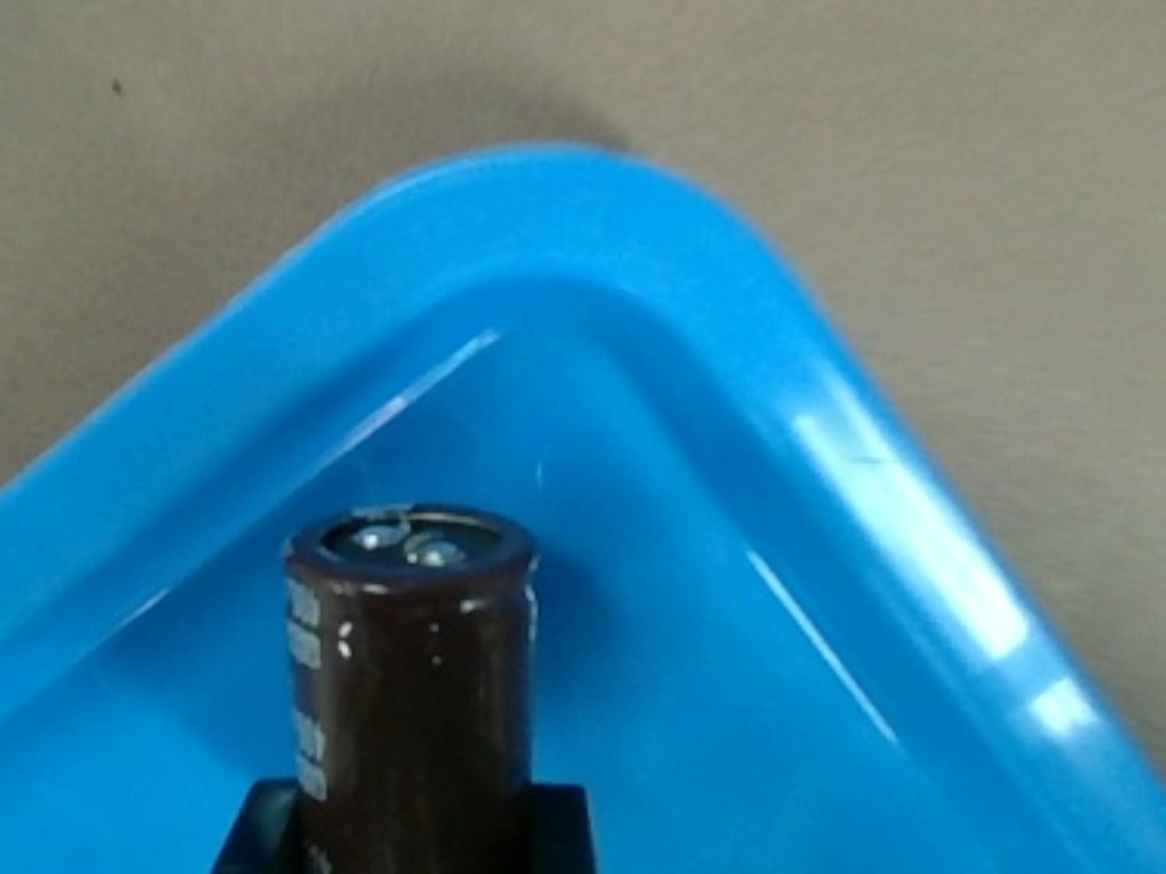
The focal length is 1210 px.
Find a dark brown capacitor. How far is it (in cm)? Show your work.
Pixel: (408, 598)
Opposite edges: (300, 782), (527, 782)
Apparent size = 527 - 300 = 227 px
Real size: about 2.7 cm
Distance = focal length * real size / apparent size = 1210 * 2.7 / 227 = 14.4 cm
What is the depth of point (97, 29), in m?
0.163
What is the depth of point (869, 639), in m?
0.165
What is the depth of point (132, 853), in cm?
18.9
